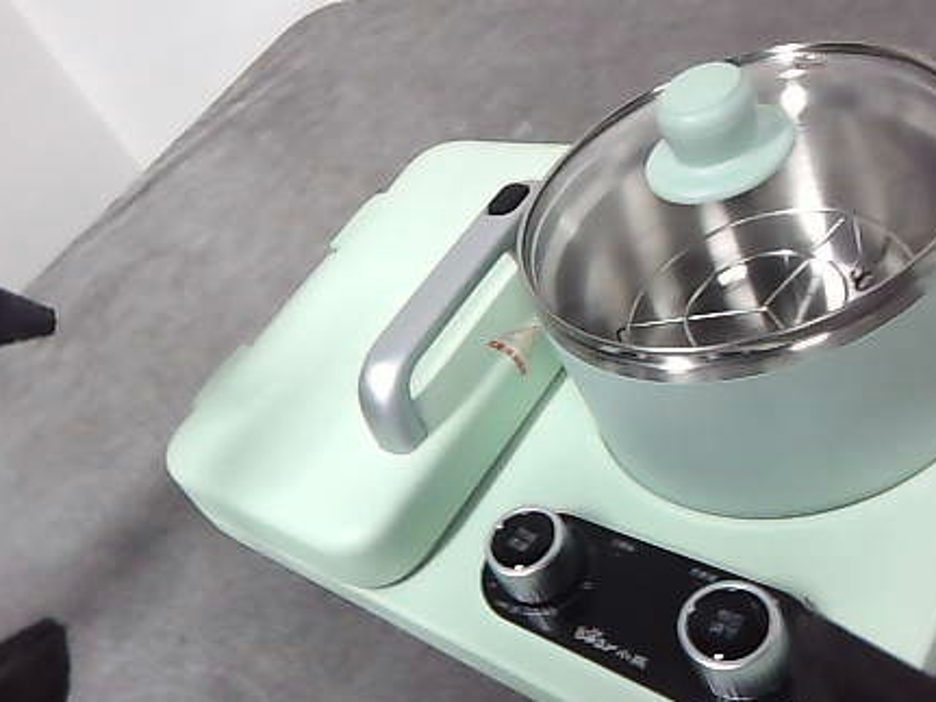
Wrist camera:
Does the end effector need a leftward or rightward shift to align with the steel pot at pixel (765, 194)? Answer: right
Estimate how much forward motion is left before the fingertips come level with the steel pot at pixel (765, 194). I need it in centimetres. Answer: 22.0
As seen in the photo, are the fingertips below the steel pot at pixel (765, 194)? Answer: yes
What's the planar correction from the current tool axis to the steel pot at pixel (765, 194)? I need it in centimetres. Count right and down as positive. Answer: (10.9, -2.3)
